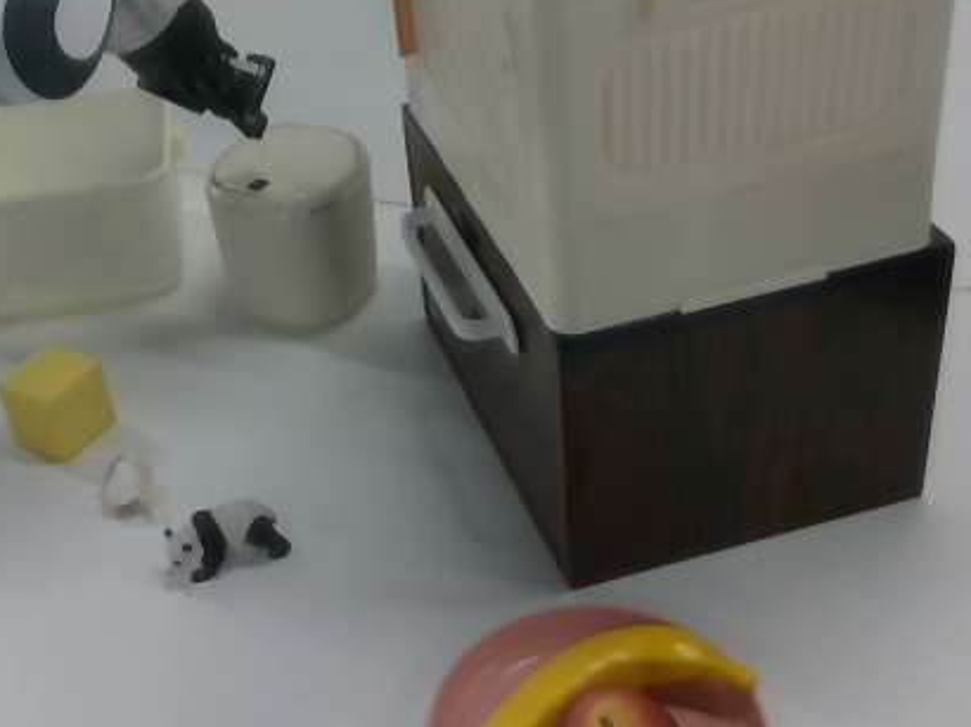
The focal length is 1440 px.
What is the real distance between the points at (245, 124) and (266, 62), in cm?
8.5
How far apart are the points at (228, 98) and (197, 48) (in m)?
0.076
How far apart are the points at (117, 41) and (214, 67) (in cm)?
9.2
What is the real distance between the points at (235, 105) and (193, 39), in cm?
9.7
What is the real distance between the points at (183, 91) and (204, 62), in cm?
5.0
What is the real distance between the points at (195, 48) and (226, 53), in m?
0.036
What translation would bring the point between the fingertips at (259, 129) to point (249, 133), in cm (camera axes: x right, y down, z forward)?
-0.7, 0.5, -1.1
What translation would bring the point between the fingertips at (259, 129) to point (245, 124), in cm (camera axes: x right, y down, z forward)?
-1.0, -0.1, -2.7
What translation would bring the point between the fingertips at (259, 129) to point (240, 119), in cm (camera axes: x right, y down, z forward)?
-1.4, -0.4, -3.3
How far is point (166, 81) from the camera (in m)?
1.065
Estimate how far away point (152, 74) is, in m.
1.059
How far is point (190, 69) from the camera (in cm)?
106.0
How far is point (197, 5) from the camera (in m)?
1.052
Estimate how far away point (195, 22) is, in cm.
104.5
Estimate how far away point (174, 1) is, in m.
1.007
